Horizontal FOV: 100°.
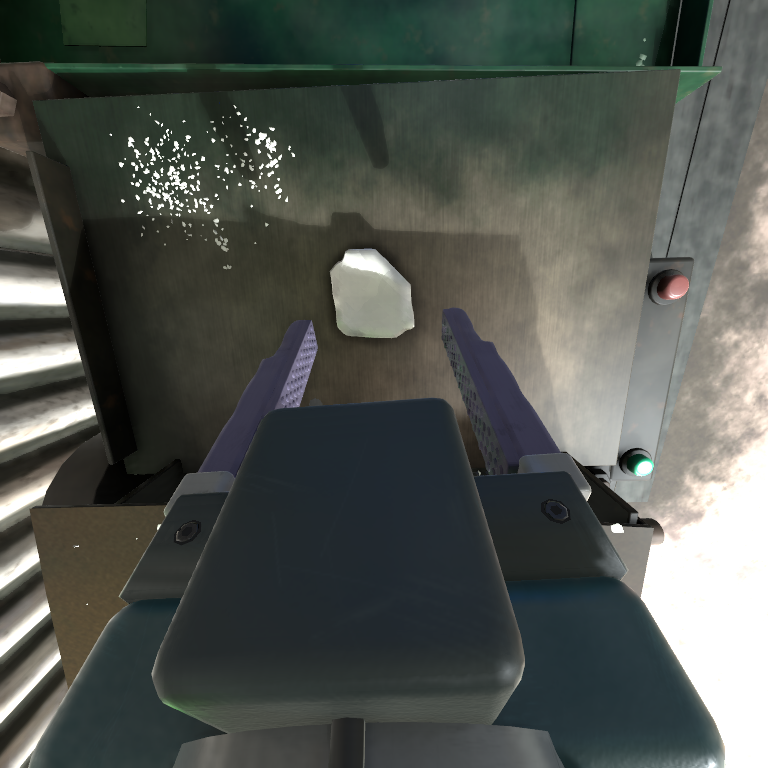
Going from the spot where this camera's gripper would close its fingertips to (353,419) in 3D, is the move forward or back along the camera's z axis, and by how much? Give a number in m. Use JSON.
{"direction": "back", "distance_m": 0.118}

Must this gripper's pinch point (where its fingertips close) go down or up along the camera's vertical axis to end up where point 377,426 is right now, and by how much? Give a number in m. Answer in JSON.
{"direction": "down", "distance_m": 0.035}

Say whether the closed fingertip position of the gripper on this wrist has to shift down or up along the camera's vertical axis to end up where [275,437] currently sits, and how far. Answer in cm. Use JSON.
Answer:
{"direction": "down", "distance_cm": 3.7}

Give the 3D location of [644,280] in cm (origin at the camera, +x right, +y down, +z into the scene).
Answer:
(16.8, -6.7, 20.4)

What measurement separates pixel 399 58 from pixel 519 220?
5.54 inches

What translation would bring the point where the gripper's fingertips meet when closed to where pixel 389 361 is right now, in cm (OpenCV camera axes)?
(0.7, 1.3, 5.4)

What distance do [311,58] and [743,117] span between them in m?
1.238

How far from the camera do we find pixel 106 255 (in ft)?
0.677

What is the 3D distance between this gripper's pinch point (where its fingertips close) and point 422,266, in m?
0.067

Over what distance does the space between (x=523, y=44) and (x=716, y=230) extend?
1089mm

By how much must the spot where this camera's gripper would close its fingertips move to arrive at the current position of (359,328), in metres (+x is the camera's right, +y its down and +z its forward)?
(-0.012, -0.006, 0.034)

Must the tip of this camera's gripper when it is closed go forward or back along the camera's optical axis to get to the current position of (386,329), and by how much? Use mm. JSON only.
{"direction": "forward", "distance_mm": 32}

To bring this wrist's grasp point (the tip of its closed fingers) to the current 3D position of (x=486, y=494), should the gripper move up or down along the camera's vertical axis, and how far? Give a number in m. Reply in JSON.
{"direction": "down", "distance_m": 0.050}

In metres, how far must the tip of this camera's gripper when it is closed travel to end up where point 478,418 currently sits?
0.082

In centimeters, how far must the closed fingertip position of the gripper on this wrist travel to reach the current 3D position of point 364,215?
8.3

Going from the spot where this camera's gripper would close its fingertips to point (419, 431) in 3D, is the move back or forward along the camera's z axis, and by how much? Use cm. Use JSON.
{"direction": "back", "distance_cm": 12.1}

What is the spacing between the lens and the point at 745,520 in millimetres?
1112

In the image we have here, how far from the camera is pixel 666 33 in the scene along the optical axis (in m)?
0.209

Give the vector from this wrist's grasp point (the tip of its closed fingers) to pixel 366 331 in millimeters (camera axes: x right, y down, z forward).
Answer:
(-8, -4, 35)

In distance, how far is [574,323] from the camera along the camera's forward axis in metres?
0.212
